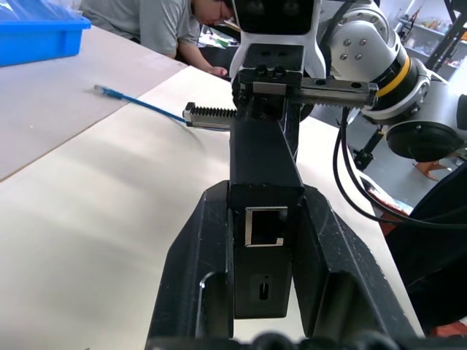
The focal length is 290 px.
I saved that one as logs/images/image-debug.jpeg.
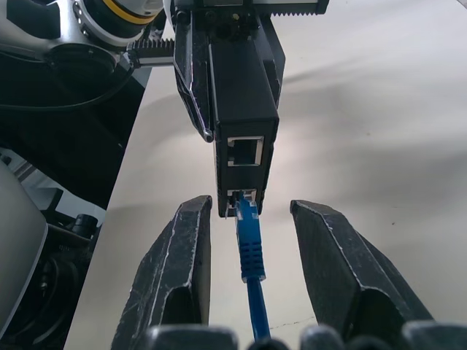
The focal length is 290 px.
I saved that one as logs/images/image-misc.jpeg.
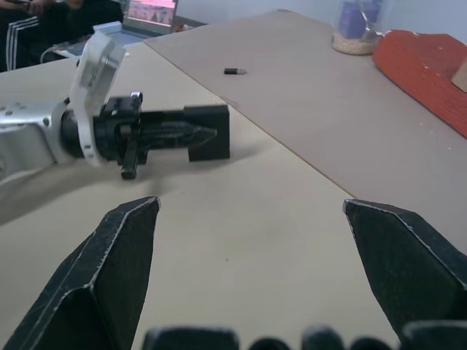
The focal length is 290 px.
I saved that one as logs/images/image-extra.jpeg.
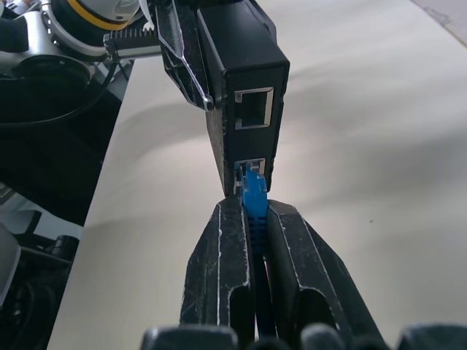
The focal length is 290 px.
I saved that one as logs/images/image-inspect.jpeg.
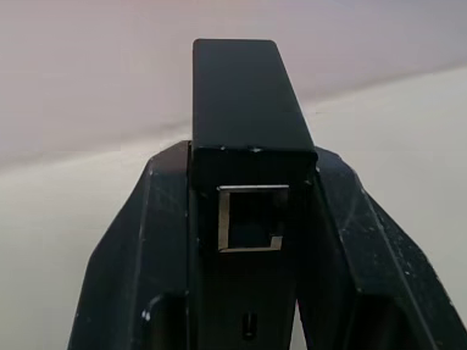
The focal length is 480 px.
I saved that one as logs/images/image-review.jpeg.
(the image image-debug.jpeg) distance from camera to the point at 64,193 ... 25.1 cm
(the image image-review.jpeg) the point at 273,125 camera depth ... 7.8 cm
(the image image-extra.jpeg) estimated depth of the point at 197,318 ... 19.0 cm
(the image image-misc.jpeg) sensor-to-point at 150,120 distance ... 36.7 cm
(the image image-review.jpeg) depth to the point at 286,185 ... 7.5 cm
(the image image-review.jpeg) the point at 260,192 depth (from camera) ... 7.6 cm
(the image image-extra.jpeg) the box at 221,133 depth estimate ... 29.0 cm
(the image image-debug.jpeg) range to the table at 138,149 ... 34.1 cm
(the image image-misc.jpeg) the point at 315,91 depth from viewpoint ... 29.2 cm
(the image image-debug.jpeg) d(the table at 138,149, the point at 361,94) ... 26.2 cm
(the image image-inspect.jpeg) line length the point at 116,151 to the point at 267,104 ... 29.3 cm
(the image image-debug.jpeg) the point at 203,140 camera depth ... 41.4 cm
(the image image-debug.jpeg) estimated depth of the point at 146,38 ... 104.9 cm
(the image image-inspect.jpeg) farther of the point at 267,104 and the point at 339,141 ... the point at 339,141
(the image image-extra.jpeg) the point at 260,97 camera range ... 41.7 cm
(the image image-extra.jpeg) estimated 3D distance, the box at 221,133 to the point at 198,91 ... 17.2 cm
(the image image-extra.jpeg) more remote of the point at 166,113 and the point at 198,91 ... the point at 198,91
